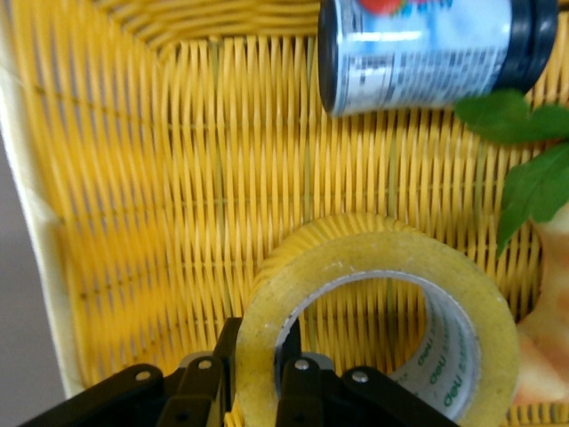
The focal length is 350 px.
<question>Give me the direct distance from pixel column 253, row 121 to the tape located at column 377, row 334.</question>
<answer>13.1 centimeters.</answer>
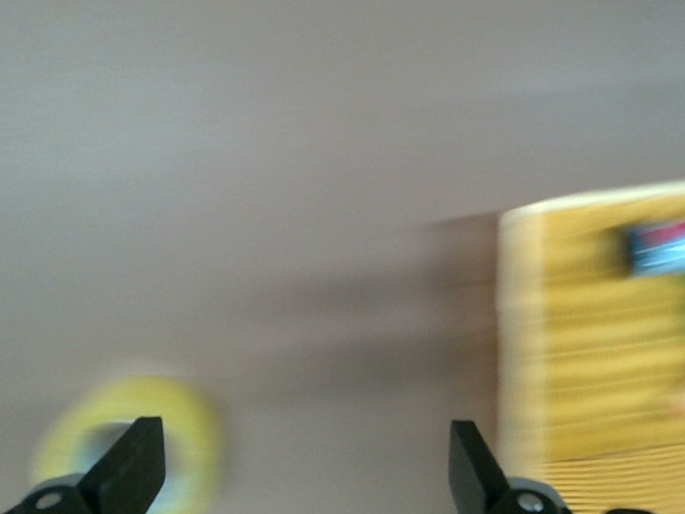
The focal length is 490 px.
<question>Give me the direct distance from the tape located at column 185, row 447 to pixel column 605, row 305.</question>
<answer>38.6 centimeters.</answer>
